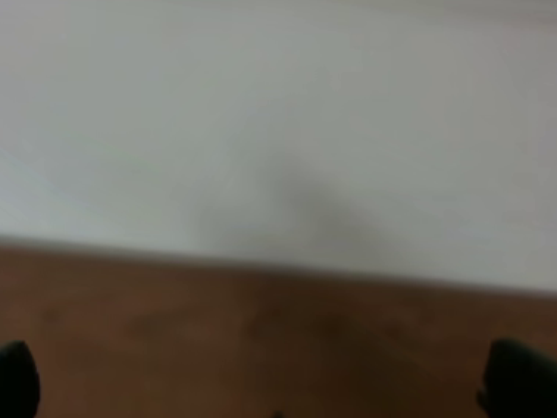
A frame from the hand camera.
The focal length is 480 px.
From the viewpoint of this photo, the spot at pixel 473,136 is 0.451 metres away.
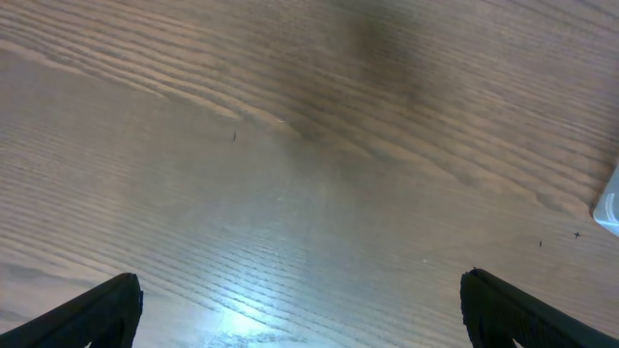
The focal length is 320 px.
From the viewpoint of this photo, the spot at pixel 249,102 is 0.309 metres away.
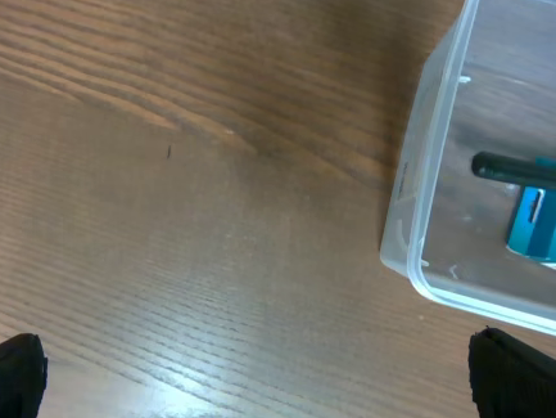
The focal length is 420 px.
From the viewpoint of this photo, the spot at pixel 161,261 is 0.299 metres away.
